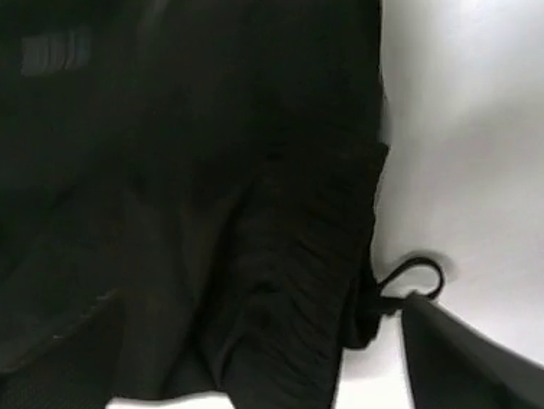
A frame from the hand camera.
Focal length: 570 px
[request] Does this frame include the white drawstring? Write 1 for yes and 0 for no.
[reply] 0
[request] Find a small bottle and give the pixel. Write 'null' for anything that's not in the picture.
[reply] null
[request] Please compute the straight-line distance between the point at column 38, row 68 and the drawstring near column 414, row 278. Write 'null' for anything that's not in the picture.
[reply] 19.8 cm
